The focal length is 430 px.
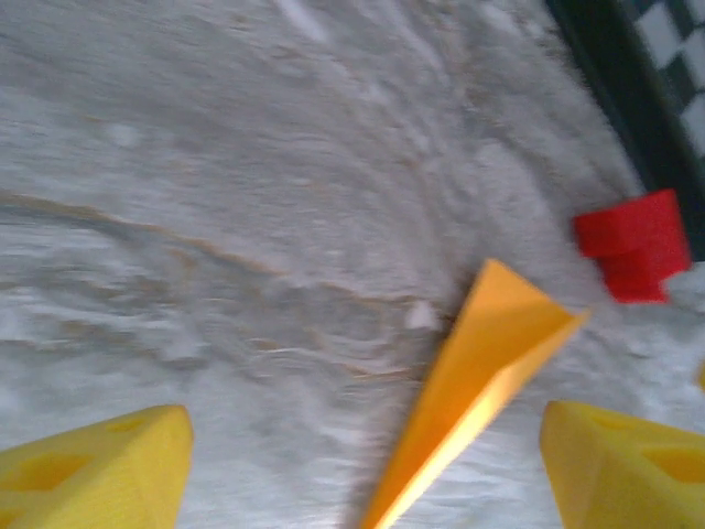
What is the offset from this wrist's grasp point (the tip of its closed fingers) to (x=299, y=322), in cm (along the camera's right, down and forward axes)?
(-3.1, -0.6, 12.8)

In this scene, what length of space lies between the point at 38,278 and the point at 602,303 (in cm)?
35.7

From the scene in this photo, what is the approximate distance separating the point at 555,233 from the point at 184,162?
253 mm

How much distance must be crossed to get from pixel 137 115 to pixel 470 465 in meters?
0.265

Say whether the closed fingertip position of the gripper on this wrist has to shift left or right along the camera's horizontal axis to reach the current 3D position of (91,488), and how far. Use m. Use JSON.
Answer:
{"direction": "left", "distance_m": 0.040}

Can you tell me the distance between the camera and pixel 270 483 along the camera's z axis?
208mm

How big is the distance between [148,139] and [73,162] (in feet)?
0.105

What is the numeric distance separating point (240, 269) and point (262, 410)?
69mm

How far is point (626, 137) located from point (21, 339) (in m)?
0.419

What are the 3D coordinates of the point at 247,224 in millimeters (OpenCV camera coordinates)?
(-54, -20, 213)

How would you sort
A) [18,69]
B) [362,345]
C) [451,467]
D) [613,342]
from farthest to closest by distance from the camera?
[613,342], [451,467], [362,345], [18,69]

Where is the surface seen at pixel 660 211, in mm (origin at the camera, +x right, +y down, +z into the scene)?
(227, -41, 320)

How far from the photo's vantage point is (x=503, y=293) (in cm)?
27.1

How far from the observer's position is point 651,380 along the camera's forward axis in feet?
1.161

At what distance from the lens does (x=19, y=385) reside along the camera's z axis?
0.167 metres

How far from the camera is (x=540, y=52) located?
0.320 m

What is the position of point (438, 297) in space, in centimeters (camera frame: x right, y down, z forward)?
(4.9, 1.9, 26.2)

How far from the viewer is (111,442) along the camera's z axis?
7.3 cm

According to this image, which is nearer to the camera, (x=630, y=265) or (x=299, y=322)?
(x=299, y=322)

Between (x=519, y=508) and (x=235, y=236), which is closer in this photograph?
(x=235, y=236)

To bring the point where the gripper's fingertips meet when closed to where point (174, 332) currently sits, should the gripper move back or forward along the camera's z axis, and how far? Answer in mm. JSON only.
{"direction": "forward", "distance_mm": 101}

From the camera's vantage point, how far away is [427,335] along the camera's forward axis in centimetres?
25.7

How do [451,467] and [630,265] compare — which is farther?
[630,265]

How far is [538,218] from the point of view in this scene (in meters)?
0.306

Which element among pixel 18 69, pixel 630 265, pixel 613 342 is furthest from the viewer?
pixel 613 342

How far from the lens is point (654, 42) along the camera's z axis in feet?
1.040

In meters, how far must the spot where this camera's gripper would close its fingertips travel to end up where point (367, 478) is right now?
0.161
